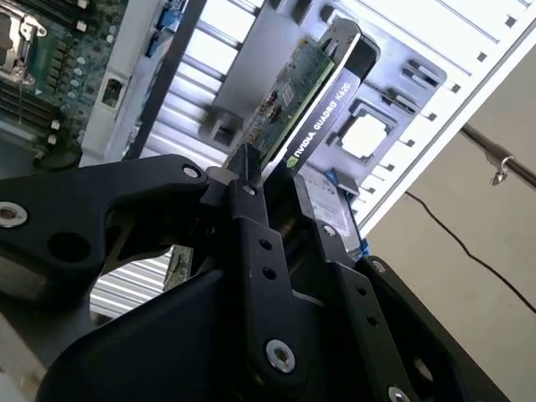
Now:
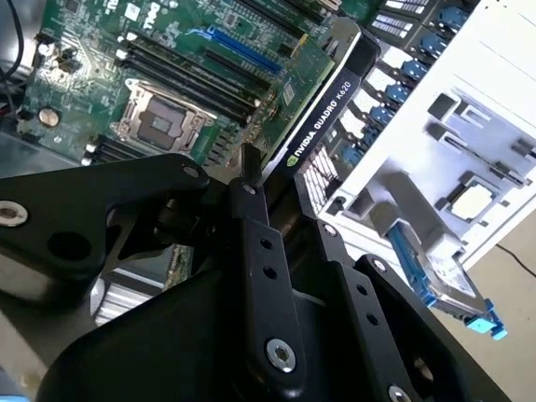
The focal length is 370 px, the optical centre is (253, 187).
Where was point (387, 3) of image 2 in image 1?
out of view
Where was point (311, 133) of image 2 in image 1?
moved
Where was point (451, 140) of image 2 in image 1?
hidden
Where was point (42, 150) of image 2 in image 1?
out of view
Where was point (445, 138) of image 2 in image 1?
hidden
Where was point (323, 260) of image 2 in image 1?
on the gripper
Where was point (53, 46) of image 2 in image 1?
out of view
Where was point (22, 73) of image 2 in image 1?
out of view
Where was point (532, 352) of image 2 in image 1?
[513, 339]
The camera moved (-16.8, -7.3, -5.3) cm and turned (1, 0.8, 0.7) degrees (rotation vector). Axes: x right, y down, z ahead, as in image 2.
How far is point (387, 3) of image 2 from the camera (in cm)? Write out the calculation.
Same point in image 1: out of view, so can't triangulate
Depth: about 34.5 cm
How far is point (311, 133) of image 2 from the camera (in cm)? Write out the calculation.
Same point in image 1: it moved, so can't triangulate
Depth: about 13.1 cm
